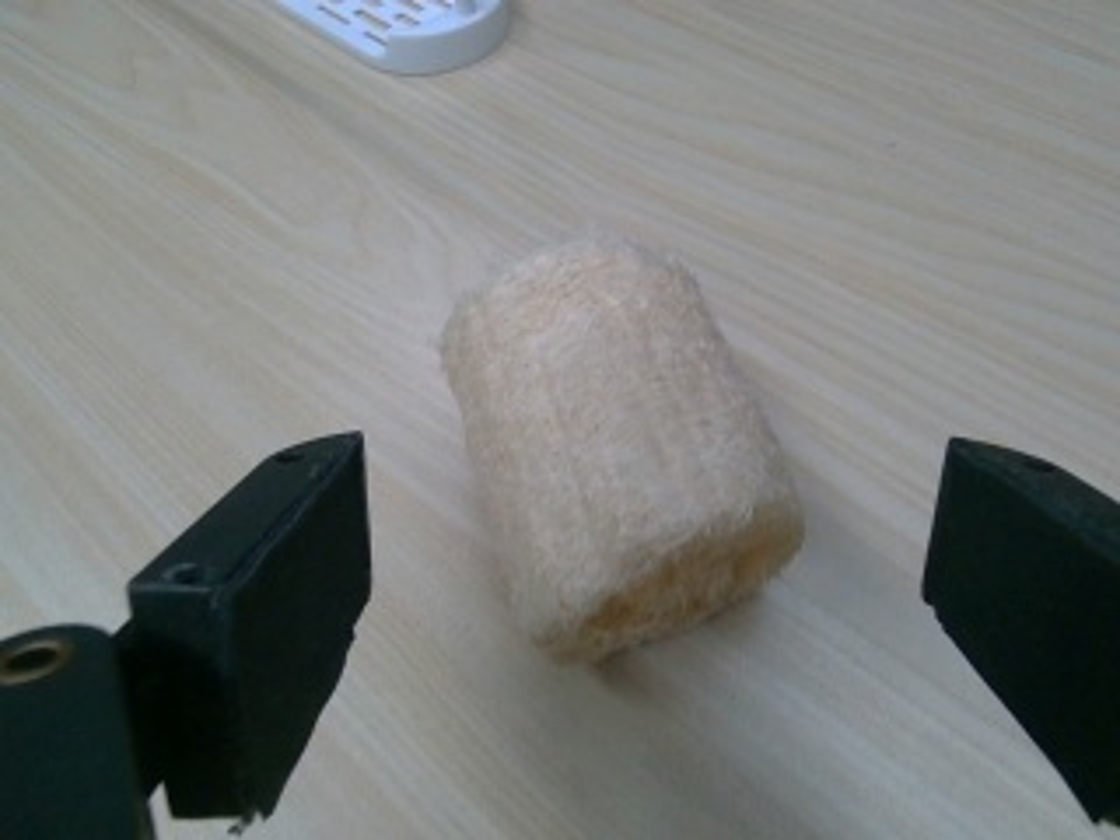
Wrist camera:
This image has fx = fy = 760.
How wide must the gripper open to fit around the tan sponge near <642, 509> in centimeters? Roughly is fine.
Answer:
~6 cm
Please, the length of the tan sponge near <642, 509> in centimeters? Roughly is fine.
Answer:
~8 cm
